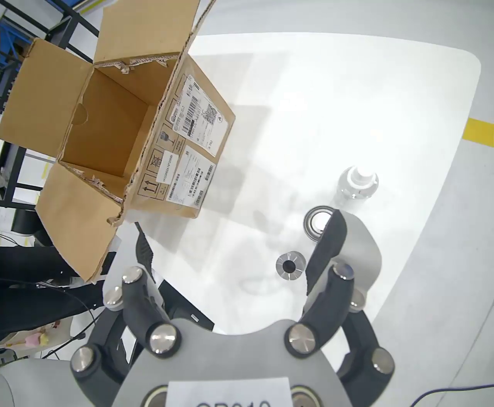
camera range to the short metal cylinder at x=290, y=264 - 272 mm
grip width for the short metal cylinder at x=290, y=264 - 46 mm
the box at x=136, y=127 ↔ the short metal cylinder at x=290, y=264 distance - 538 mm
